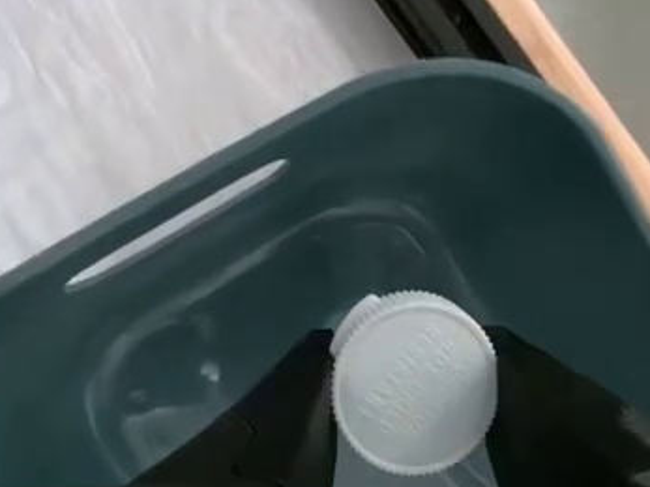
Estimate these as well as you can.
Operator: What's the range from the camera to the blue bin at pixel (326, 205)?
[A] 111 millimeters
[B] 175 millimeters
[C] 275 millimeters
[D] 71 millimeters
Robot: B
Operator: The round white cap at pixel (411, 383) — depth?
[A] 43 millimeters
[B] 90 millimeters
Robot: B
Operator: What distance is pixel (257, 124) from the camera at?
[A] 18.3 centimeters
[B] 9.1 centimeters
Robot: A
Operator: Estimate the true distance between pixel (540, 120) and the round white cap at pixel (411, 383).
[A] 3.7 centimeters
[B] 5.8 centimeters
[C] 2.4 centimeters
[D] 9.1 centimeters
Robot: B
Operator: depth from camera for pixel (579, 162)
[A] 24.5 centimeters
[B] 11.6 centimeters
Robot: B
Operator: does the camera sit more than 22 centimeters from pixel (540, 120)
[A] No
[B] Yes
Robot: A
